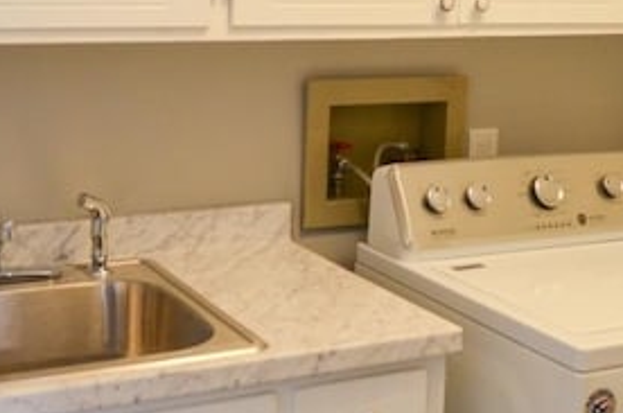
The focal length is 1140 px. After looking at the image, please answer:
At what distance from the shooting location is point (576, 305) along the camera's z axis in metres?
2.07

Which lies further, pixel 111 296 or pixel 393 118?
pixel 393 118

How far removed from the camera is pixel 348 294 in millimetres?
2046

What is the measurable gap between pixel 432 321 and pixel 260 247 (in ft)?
1.85

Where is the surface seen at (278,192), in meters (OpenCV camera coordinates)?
(-0.07, -0.03, 2.42)

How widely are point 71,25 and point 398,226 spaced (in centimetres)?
82

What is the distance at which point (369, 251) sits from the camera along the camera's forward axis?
239cm

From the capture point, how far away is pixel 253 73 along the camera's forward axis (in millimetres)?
2342

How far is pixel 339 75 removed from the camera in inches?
95.9

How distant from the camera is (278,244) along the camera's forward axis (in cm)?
239

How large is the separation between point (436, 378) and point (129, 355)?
0.58m

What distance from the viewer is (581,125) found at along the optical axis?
9.15 ft

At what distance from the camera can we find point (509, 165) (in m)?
2.43

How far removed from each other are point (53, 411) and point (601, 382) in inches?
34.5

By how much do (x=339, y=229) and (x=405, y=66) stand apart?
0.39m

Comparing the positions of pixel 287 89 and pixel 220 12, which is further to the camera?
pixel 287 89

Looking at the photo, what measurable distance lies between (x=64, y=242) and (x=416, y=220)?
27.5 inches

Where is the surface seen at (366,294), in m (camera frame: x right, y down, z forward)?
(0.10, 0.16, 2.05)

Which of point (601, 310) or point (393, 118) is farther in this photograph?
point (393, 118)

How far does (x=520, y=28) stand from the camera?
2.22 metres

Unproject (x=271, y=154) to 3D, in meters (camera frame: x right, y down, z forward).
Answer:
(-0.08, -0.11, 2.40)
